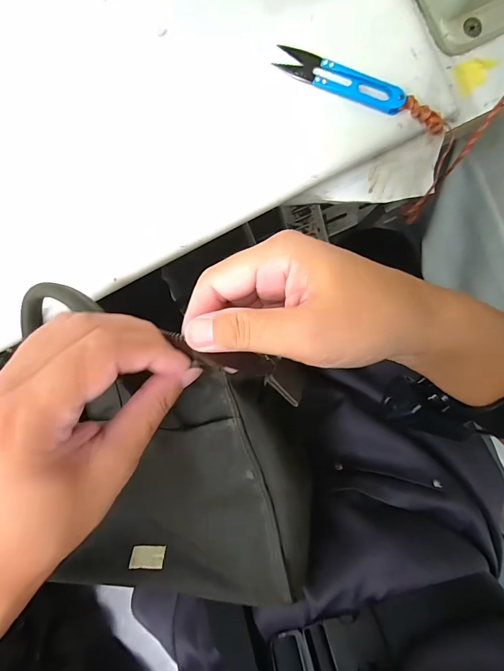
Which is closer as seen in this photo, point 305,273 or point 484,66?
point 305,273

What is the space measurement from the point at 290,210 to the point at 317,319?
828mm

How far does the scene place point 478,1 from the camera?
0.268 m

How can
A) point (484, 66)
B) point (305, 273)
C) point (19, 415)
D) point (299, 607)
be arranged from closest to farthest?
point (19, 415) → point (305, 273) → point (299, 607) → point (484, 66)

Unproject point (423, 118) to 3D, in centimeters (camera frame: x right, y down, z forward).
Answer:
(13.0, -16.6, 26.3)

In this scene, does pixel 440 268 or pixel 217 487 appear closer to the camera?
pixel 217 487

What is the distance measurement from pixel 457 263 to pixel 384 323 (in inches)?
21.62

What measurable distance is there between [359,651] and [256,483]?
143 millimetres

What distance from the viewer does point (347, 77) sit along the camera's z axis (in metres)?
0.261

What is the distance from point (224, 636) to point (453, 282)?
0.633 m

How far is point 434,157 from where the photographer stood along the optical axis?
0.992 ft

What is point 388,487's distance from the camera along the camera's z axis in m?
0.336

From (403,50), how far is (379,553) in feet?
1.279

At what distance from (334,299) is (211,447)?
124 mm

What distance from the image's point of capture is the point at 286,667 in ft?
0.805

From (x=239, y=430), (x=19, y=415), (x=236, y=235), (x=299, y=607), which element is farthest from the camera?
(x=236, y=235)

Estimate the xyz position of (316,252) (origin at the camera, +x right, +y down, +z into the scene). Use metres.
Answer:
(0.032, -0.041, 0.169)

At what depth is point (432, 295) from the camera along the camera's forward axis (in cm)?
17.1

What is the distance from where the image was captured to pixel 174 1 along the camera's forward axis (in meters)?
0.262

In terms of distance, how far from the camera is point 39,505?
5.62 inches

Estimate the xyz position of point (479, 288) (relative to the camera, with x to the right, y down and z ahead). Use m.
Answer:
(0.391, -0.081, 0.593)

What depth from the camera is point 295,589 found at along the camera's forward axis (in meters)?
0.230

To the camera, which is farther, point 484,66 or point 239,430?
point 484,66
